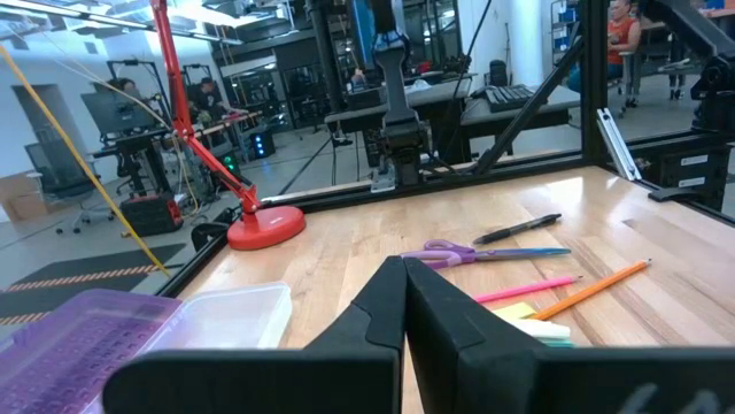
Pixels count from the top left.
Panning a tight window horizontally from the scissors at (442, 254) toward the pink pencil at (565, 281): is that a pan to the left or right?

right

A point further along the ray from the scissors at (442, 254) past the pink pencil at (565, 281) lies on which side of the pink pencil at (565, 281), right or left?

right

